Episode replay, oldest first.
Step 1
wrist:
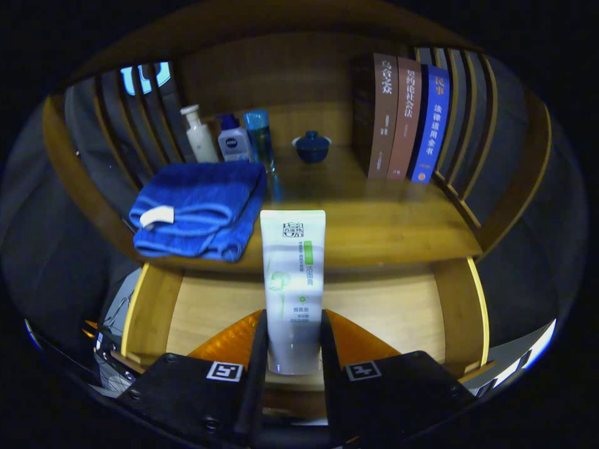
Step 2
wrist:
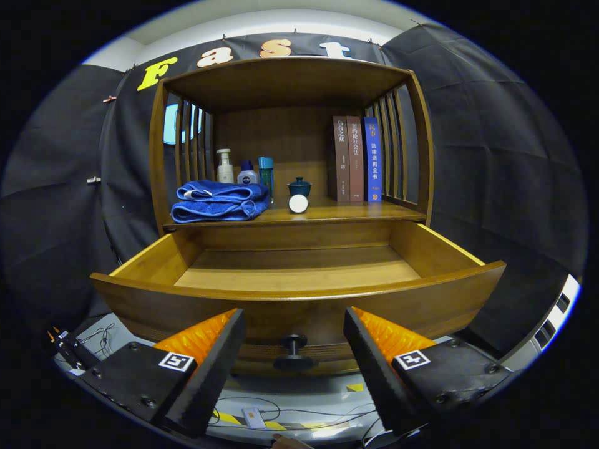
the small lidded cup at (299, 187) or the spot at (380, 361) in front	The spot at (380, 361).
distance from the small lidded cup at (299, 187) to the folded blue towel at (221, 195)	24.7 centimeters.
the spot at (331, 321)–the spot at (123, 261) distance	145.0 centimeters.
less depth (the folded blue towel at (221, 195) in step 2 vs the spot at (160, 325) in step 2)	The spot at (160, 325) in step 2.
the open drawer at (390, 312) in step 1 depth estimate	28.4 centimeters.
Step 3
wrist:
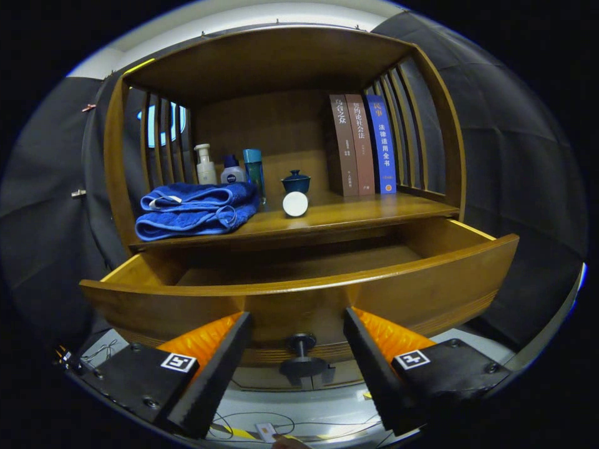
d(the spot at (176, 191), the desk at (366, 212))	32.3 centimeters.
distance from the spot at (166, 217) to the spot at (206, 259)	20.1 centimeters.
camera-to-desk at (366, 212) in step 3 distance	29.1 centimeters.
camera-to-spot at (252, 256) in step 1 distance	24.2 centimeters.
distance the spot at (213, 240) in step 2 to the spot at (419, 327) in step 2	46.8 centimeters.
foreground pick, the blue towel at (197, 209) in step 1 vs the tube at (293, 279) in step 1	The tube.
